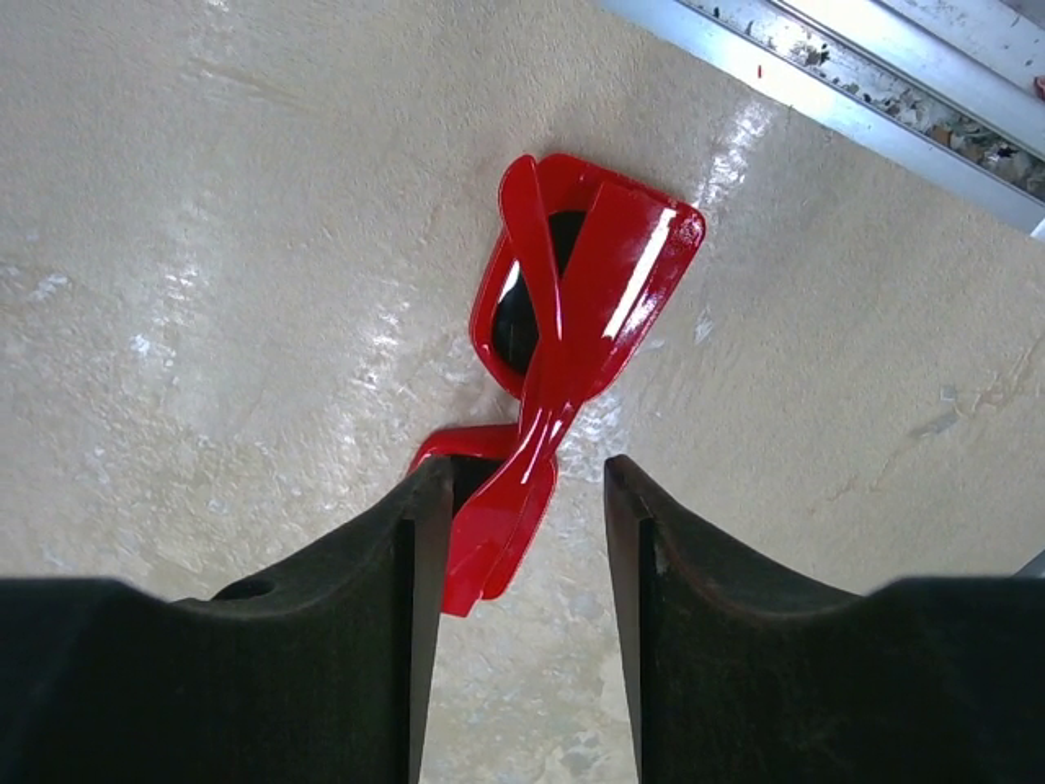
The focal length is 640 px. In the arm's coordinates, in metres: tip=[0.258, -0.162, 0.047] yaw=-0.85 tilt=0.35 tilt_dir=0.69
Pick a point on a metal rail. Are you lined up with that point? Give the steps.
Metal rail: at (848, 82)
Spot straight below the gripper: (528, 431)
Offset right in the image ≈ 0.084 m
Offset up in the image ≈ 0.076 m
Image right, in the arm's axes = (cos(yaw), sin(yaw)) = (cos(-0.85), sin(-0.85)) = (0.660, -0.751)
Image up, in the arm's axes = (-sin(yaw), cos(yaw)) = (0.751, 0.660)
Move = offset right × image right + offset up × image up = 0.084 × (0.660, -0.751) + 0.076 × (0.751, 0.660) = (0.113, -0.013) m
New position = tip + move = (0.258, -0.162) + (0.113, -0.013) = (0.371, -0.175) m
Distance to move = √(0.113² + (-0.013)²) = 0.114 m
Lined up (within 0.02 m)? 0.114 ≥ 0.02, so no
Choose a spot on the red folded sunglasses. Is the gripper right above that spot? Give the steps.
Red folded sunglasses: at (573, 294)
Spot straight below the gripper: (528, 431)
Offset right in the image ≈ 0.011 m
Offset up in the image ≈ 0.037 m
Image right, in the arm's axes = (cos(yaw), sin(yaw)) = (cos(-0.85), sin(-0.85)) = (0.660, -0.751)
Image up, in the arm's axes = (-sin(yaw), cos(yaw)) = (0.751, 0.660)
Move = offset right × image right + offset up × image up = 0.011 × (0.660, -0.751) + 0.037 × (0.751, 0.660) = (0.035, 0.016) m
New position = tip + move = (0.258, -0.162) + (0.035, 0.016) = (0.293, -0.146) m
Distance to move = √(0.035² + 0.016²) = 0.038 m
Lined up (within 0.02 m)? 0.038 ≥ 0.02, so no
